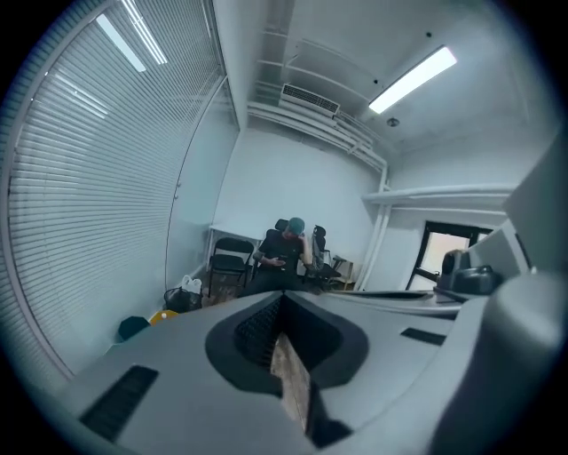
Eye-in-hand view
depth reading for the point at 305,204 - 2.18 metres.
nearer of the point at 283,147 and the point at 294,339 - The point at 294,339.
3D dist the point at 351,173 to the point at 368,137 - 0.75 metres.
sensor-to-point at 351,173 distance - 2.31 metres.
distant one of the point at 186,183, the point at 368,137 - The point at 368,137.
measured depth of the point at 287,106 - 1.50 metres.
